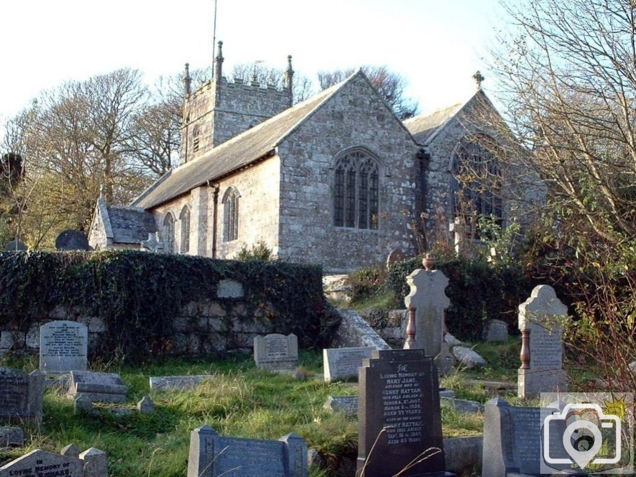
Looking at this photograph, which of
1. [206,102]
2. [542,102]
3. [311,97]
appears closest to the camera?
[542,102]

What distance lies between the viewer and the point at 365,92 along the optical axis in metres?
23.2

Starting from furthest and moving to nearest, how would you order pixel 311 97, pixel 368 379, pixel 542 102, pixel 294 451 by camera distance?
pixel 311 97, pixel 542 102, pixel 368 379, pixel 294 451

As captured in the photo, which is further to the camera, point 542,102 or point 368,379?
point 542,102

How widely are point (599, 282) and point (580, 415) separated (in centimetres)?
837

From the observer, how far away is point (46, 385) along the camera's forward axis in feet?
30.9

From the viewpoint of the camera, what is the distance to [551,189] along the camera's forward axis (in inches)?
539

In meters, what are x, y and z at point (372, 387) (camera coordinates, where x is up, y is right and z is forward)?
(-1.45, 0.53, 7.27)

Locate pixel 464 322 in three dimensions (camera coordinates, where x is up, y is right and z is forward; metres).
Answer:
(-1.85, 3.22, 16.50)

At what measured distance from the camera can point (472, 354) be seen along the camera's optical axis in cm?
1386

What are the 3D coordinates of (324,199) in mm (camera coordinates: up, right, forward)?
(1173, 205, 22422)

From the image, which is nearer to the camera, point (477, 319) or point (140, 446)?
point (140, 446)

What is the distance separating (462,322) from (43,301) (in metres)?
8.70

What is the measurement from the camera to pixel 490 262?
17.7 meters

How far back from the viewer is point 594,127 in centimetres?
1123

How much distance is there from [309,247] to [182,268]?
8.22 metres

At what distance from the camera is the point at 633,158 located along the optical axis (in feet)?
36.3

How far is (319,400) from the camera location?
376 inches

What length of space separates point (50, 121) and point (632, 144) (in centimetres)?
3117

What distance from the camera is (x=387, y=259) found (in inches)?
856

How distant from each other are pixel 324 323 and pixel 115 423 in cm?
761

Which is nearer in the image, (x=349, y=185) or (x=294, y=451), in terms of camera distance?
(x=294, y=451)

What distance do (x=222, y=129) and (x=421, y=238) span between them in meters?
17.2
